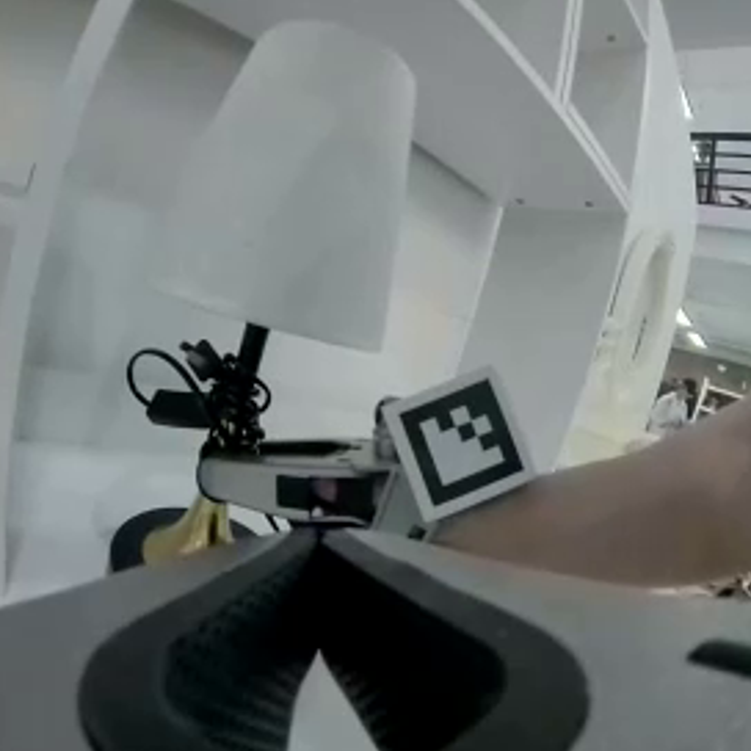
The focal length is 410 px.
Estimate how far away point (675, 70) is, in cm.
129.9
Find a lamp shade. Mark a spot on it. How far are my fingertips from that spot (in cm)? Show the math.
Where the fingertips would meet: at (349, 529), depth ≈ 11.0 cm
Lamp shade: at (294, 186), depth ≈ 19.1 cm
Ahead = object depth − fingertip depth = 19.1 − 11.0 = 8.1 cm
Right of the fingertips ≈ -2.1 cm
Down from the fingertips ≈ -12.6 cm
Straight-line distance = √(ahead² + right² + down²) = √(8.1² + (-2.1)² + (-12.6)²) = 15.1 cm
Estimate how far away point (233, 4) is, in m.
0.356
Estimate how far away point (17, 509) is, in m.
0.277
